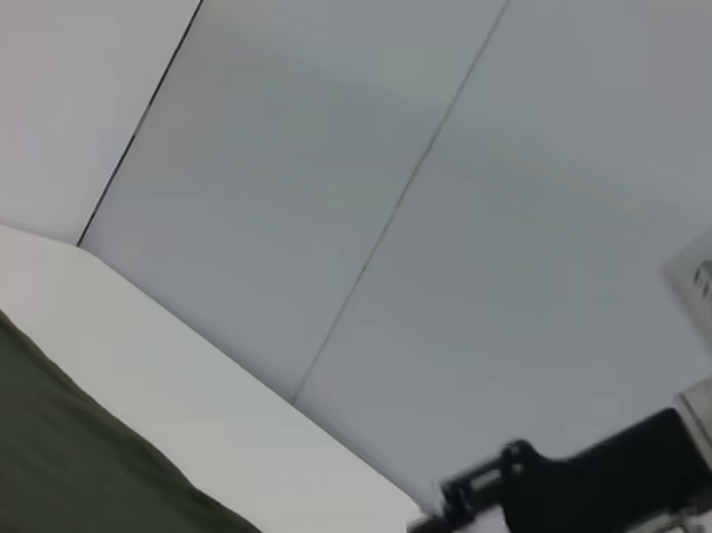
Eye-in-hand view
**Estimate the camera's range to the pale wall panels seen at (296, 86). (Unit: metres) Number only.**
1.116

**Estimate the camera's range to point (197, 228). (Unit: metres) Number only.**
1.148

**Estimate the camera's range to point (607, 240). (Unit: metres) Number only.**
0.922

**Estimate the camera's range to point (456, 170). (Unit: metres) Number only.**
1.007

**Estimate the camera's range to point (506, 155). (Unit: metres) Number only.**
0.984

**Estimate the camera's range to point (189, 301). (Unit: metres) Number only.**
1.138

